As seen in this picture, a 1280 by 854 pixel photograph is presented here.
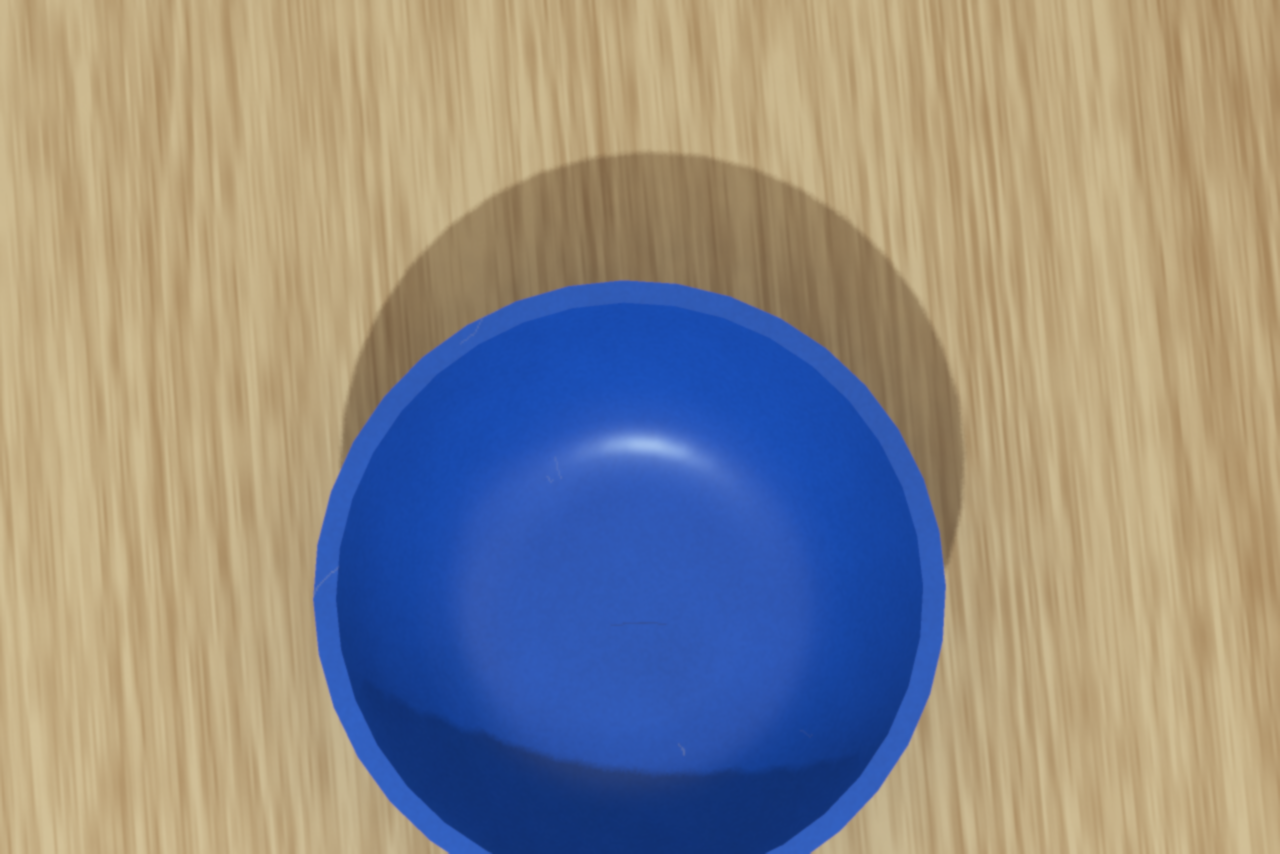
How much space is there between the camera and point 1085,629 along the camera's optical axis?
1.912 ft

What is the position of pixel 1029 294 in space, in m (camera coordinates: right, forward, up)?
(0.054, 0.589, 0.018)

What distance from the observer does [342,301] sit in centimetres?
58.9

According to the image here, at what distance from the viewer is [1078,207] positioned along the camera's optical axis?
0.591 m

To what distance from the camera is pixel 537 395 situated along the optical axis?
1.885 feet

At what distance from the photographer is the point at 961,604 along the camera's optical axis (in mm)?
583

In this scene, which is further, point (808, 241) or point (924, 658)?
point (808, 241)

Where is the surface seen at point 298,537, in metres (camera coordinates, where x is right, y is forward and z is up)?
(-0.047, 0.584, -0.015)

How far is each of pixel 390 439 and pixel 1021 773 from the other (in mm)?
99

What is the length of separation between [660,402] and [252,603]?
0.063 meters

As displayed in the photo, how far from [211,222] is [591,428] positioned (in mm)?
61

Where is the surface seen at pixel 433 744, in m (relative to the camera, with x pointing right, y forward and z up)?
(-0.028, 0.566, -0.043)

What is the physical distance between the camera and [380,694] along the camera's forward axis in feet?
1.844

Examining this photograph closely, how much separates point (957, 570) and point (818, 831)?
5.1cm

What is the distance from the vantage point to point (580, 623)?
1.899ft

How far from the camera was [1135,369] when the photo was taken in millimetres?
588

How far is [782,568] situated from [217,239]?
0.300 feet

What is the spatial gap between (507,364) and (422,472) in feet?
0.062

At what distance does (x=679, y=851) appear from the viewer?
562 millimetres
